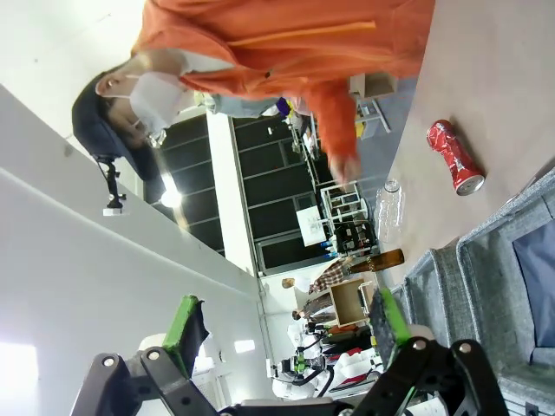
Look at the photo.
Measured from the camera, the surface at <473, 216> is 47.0 cm away.
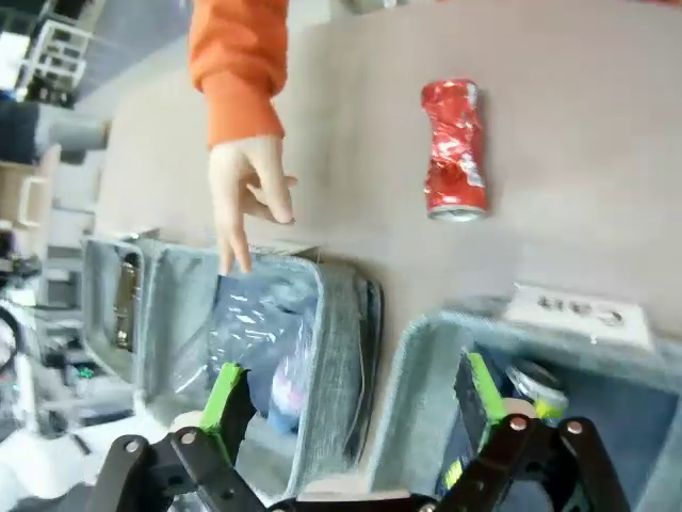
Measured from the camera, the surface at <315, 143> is 43.3 cm away.
